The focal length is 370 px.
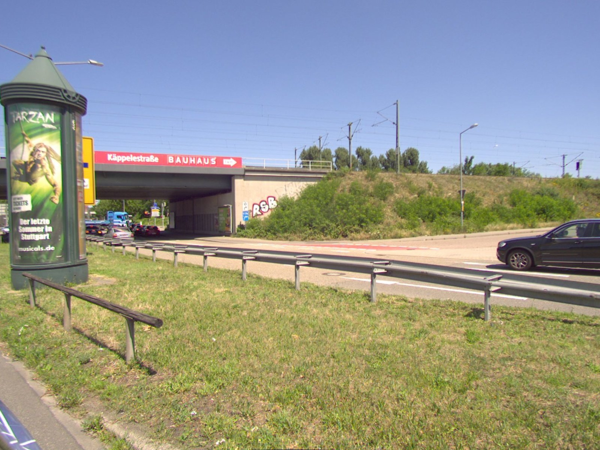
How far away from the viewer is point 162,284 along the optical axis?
8419mm

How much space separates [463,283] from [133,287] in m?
6.76

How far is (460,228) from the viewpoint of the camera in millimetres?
31645

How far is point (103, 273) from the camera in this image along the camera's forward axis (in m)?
10.3

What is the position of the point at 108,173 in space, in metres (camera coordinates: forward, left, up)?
(32.43, 16.75, 4.42)

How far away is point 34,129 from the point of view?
802 cm

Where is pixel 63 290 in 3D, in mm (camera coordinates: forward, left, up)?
(8049, 5146, -1374)

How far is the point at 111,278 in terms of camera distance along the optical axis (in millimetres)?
9558

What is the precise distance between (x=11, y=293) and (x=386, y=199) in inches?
1292

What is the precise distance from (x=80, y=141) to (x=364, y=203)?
2735cm

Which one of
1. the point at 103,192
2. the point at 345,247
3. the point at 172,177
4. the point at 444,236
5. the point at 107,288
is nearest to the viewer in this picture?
the point at 107,288

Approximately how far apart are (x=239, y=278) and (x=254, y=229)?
25.7 m

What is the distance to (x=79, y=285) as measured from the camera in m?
8.59

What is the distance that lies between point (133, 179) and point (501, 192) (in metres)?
42.4

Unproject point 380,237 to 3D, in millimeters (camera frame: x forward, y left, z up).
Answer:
(30010, -6404, -959)

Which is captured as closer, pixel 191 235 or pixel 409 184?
pixel 409 184

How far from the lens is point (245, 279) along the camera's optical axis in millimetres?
9641

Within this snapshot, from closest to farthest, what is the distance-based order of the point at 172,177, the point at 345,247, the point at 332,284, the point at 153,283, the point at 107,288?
the point at 107,288, the point at 153,283, the point at 332,284, the point at 345,247, the point at 172,177

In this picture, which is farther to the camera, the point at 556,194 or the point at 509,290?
the point at 556,194

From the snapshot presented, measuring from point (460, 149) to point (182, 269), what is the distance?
90.3 ft

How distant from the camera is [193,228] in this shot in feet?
164

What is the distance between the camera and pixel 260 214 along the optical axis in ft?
125
